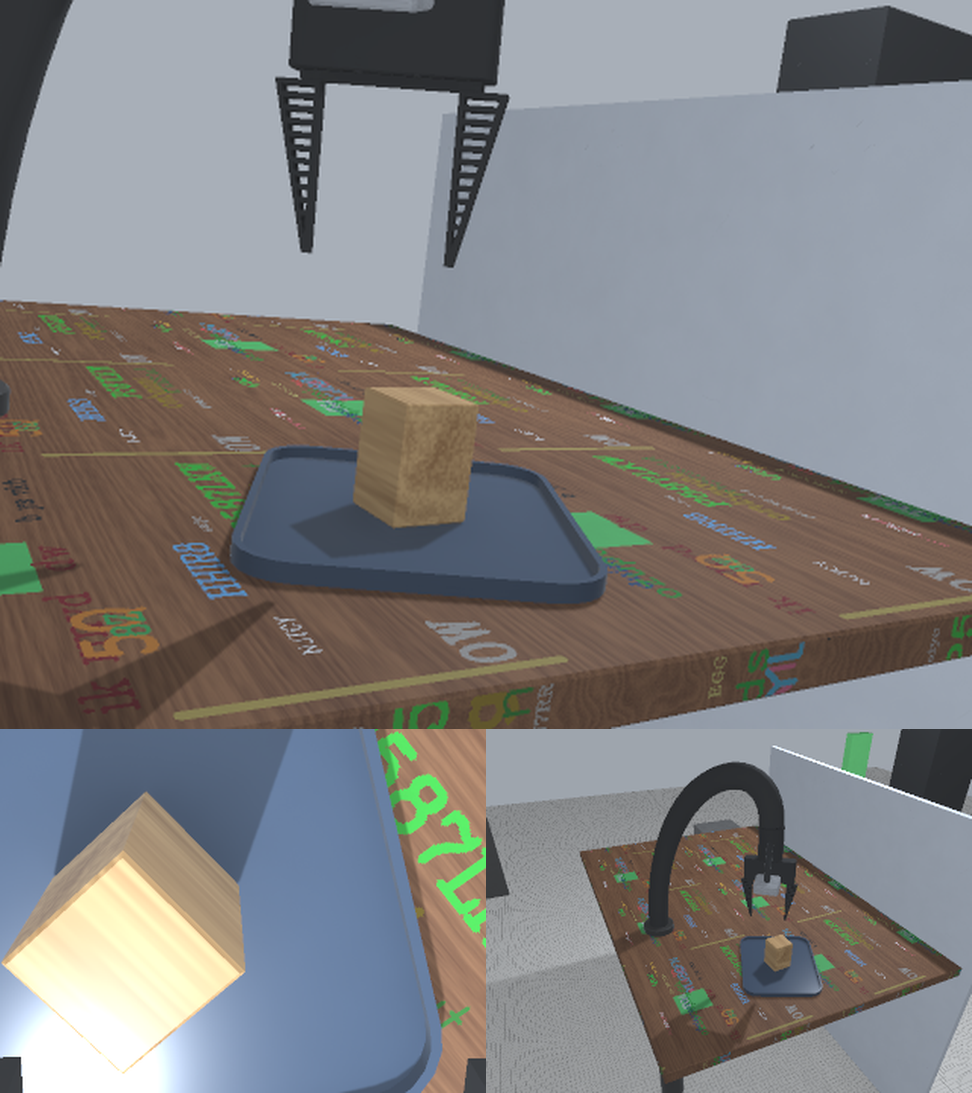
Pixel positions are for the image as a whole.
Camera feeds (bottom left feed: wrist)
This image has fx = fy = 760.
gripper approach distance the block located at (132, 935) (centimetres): 8.0
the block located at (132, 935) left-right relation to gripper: left
